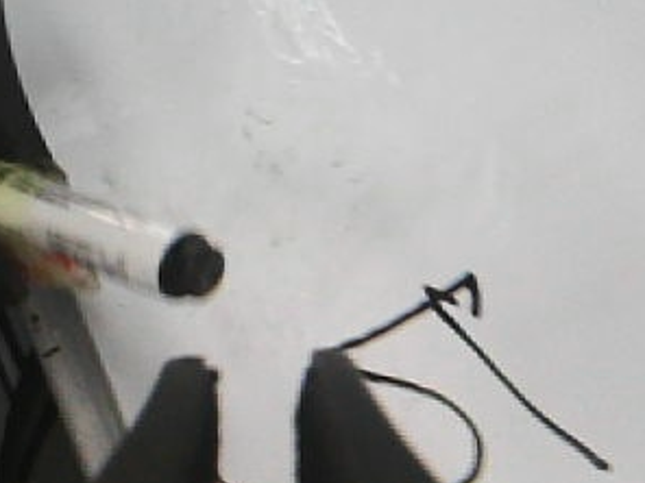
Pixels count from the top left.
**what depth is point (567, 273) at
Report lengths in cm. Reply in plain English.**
31.5 centimetres from the camera.

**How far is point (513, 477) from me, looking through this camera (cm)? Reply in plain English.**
The camera is 31.2 centimetres from point (513, 477).

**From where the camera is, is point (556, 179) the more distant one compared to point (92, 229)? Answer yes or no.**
Yes.

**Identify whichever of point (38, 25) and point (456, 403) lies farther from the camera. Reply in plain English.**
I'd go with point (38, 25).

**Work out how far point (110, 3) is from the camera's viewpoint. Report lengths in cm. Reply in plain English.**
That's 39.7 centimetres.

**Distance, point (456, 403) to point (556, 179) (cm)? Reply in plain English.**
Somewhere around 7.3 centimetres.

